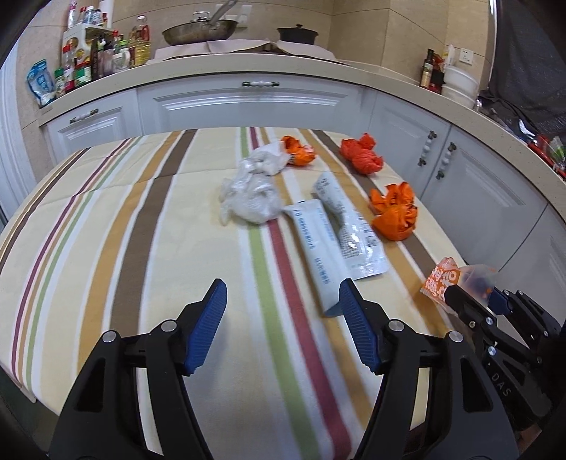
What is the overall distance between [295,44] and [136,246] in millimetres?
913

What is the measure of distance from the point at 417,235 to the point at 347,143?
20.2cm

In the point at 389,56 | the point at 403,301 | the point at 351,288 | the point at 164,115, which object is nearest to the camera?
the point at 351,288

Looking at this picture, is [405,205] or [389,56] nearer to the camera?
[405,205]

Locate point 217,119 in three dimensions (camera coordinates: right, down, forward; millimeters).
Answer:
(-214, -351, 612)

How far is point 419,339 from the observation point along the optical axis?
6.3 cm

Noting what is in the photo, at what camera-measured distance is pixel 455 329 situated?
0.451 feet

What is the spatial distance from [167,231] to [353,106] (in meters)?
0.815

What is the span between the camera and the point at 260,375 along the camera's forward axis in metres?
0.115

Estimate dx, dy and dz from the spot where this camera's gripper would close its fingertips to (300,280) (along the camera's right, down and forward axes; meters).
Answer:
(0.013, 0.007, 0.042)

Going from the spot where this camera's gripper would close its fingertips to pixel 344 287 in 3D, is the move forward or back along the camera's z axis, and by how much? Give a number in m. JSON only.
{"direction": "back", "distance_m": 0.020}

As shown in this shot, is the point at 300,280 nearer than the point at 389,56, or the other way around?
the point at 300,280

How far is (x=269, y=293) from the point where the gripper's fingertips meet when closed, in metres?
0.036

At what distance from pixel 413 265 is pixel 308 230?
0.118 m

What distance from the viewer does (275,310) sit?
151 mm

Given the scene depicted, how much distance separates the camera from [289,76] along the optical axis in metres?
0.582

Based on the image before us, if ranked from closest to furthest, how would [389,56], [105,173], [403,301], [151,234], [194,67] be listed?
1. [403,301]
2. [151,234]
3. [105,173]
4. [194,67]
5. [389,56]

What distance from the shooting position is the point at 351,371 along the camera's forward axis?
11.9 cm

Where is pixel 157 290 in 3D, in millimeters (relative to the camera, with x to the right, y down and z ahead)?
(-101, 49, 149)

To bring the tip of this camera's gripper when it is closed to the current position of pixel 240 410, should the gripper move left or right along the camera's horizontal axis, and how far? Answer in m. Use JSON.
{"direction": "left", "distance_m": 0.026}

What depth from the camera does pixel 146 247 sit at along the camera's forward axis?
0.584 feet

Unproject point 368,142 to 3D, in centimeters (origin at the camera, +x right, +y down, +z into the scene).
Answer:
(13.1, -13.5, 30.4)

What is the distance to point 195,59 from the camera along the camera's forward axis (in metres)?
0.442

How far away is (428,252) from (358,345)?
0.600 ft

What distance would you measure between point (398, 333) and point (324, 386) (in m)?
0.077

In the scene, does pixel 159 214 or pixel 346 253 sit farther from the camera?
pixel 159 214

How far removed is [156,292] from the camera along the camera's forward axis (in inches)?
5.80
